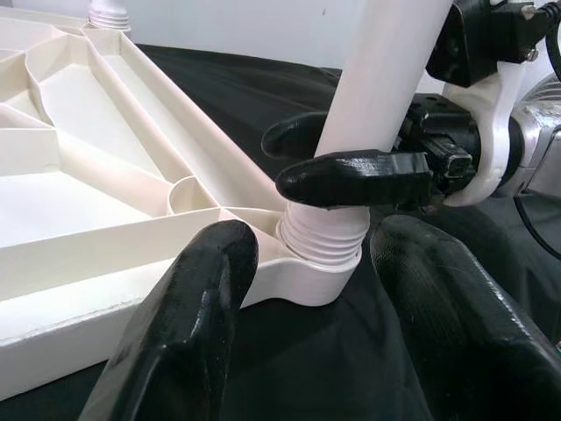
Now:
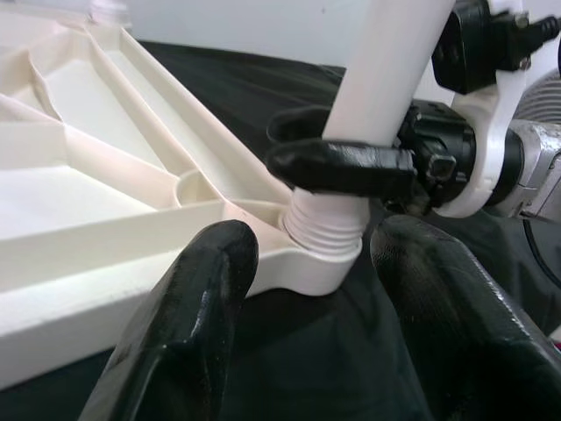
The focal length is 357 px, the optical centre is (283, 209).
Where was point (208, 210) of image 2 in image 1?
[203, 217]
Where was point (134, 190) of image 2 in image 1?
[128, 197]
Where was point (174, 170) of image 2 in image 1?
[170, 177]
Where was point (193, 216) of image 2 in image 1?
[187, 224]
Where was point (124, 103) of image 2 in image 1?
[121, 108]
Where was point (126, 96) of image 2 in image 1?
[123, 100]
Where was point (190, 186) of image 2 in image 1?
[185, 193]
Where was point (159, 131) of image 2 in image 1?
[156, 136]
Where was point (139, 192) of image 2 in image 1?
[134, 199]
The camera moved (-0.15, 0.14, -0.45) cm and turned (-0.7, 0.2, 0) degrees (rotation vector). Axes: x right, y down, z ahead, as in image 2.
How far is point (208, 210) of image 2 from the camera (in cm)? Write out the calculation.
Same point in image 1: (203, 217)
Lens distortion: small
With the camera's turn undone = (203, 217) rotated by (0.7, -0.2, 0) degrees = (202, 213)
Disparity in x = 202 − 208 = -6 px, too small to triangulate
Depth ≈ 14.3 cm
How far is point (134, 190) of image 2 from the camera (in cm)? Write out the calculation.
Same point in image 1: (128, 197)
Lens distortion: small
With the camera's turn undone = (128, 197) rotated by (0.7, -0.2, 0) degrees = (126, 193)
Disparity in x = 126 − 134 = -8 px, too small to triangulate
Depth ≈ 16.7 cm
